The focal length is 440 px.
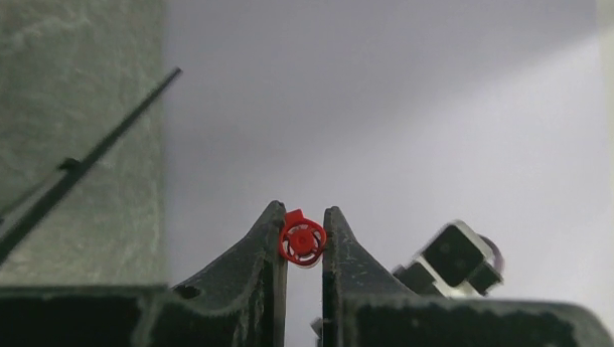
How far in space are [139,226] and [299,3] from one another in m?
0.527

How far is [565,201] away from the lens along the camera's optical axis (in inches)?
31.29

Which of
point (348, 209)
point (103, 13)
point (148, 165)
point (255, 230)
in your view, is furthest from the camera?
point (348, 209)

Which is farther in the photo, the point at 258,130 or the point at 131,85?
the point at 258,130

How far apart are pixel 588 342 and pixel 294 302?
826 millimetres

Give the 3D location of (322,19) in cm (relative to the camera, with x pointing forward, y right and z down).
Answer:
(86.6, 3.2, -31.1)

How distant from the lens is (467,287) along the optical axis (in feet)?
1.153

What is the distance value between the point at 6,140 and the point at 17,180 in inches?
1.64

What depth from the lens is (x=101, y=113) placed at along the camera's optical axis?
0.606 metres

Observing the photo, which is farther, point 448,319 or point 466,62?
point 466,62

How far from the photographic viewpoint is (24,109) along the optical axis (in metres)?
0.458

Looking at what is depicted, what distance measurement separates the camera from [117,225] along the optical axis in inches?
24.99

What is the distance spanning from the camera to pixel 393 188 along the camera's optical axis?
2.710ft

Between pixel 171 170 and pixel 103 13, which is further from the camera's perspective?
pixel 171 170

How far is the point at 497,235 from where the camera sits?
0.801 meters

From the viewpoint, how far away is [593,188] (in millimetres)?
792

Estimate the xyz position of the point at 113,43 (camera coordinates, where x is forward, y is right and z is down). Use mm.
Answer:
(650, -287, -193)

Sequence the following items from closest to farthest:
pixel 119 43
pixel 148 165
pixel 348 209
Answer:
pixel 119 43, pixel 148 165, pixel 348 209

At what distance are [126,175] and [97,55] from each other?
7.04 inches

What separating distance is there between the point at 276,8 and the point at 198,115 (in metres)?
0.268

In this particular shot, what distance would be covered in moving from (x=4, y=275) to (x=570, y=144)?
2.911 ft

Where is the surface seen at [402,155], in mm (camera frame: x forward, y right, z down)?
(829, 184, -35)

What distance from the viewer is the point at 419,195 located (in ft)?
2.691
